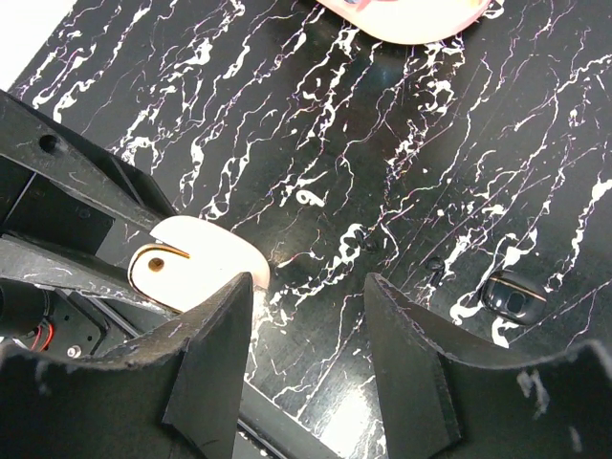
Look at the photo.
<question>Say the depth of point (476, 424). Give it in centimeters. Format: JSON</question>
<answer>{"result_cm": 5.6}</answer>
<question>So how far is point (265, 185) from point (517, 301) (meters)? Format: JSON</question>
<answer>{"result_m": 0.282}</answer>
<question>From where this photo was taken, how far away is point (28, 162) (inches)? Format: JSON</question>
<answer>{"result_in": 5.8}</answer>
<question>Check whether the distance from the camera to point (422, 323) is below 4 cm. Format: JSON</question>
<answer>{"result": false}</answer>
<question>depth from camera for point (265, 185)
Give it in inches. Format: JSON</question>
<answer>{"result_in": 16.9}</answer>
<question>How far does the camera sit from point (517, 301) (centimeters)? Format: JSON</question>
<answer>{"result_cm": 33.6}</answer>
